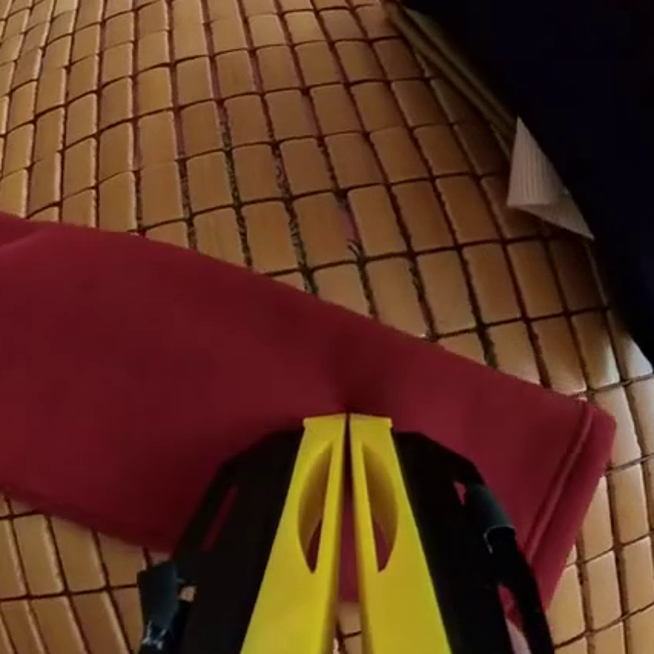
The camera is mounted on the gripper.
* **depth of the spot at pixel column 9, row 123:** 234 millimetres.
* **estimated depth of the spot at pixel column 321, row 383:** 164 millimetres.
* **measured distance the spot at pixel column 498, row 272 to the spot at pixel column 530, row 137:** 66 millimetres.
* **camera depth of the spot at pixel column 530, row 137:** 180 millimetres.
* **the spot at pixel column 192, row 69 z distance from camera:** 236 millimetres.
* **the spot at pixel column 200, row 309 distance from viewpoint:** 171 millimetres.
